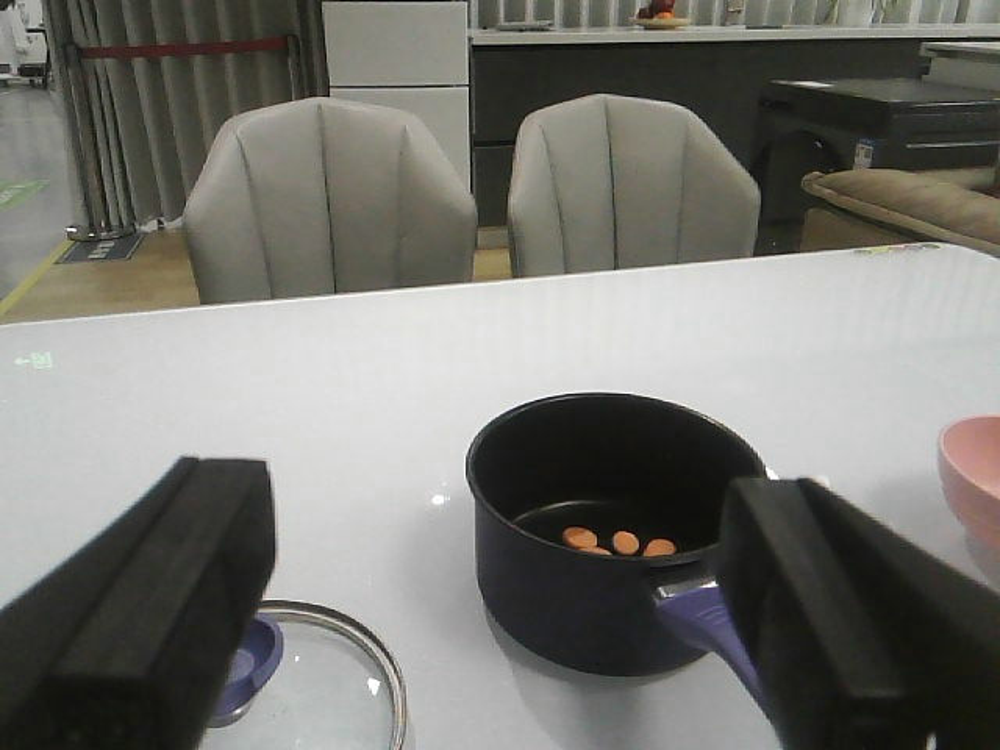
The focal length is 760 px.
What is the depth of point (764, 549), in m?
0.09
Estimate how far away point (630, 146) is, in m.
1.45
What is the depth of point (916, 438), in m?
0.63
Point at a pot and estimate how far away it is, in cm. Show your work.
Position in the image: (610, 524)
Edge pixels: (553, 661), (637, 398)
Size in the image = sqrt((637 - 553)^2 + (661 - 398)^2) = 276 px
True size ≈ 17.2 cm
Depth = focal length * true size / size in the image = 760 * 17.2 / 276 = 47.4 cm
